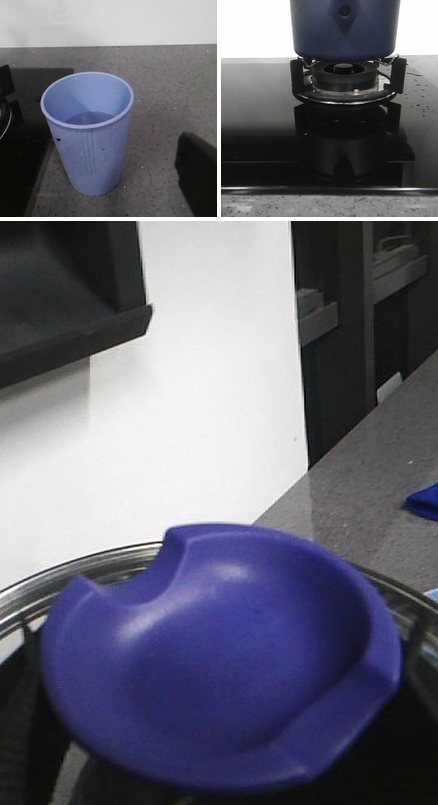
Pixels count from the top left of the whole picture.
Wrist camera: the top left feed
Width across the pale blue cup at (90, 130), please. (in inches) Just the number.
Answer:
2.9
In the real world, how long is the pale blue cup at (90, 130)? (in inches) Just the number.
Answer:
4.7
camera to the pale blue cup at (90, 130) distance pls
(in inches) Just the number.
Answer:
8.1
